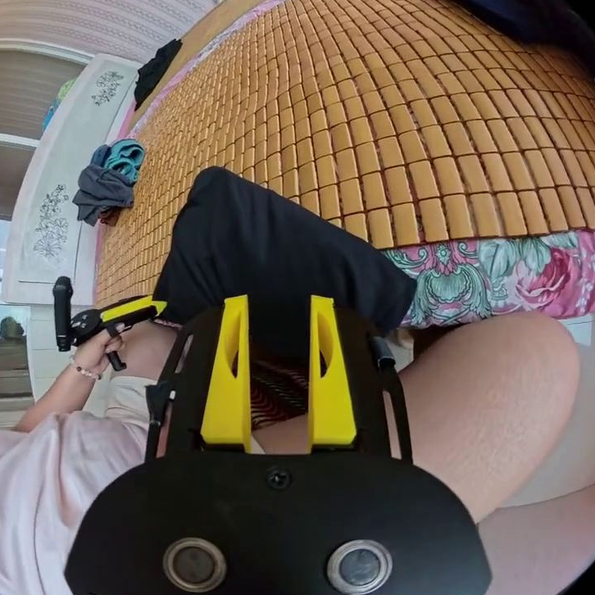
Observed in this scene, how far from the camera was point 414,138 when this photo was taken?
182 mm

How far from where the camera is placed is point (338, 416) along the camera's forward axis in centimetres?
6.4

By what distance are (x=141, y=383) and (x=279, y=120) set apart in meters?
0.510

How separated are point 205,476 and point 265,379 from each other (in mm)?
439

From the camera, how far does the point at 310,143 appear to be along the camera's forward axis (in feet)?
0.810

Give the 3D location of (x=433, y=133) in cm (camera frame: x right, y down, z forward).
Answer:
(13.6, -16.0, 17.1)

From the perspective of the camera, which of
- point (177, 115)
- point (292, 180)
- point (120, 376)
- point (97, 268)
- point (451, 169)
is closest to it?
point (451, 169)

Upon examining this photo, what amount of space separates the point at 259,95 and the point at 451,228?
1.279ft

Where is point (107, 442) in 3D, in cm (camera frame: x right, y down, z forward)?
(-23.0, 18.0, 18.8)

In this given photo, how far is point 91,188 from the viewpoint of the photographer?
548 mm

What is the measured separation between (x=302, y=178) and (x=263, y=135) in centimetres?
12.5

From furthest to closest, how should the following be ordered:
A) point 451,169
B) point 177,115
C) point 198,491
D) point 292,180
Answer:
point 177,115 → point 292,180 → point 451,169 → point 198,491

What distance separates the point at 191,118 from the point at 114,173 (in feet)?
1.249

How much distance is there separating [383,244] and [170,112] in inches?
32.30

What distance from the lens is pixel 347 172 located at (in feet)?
0.726

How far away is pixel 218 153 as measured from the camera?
14.03 inches

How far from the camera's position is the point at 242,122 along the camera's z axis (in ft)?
1.086

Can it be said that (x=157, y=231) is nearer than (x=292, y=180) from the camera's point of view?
No

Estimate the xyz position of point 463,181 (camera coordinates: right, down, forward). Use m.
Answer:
(0.149, -0.102, 0.160)

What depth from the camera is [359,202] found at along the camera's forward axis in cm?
21.4

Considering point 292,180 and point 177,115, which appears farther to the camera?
point 177,115

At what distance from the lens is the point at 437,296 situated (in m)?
0.189

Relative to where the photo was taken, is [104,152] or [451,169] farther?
[104,152]
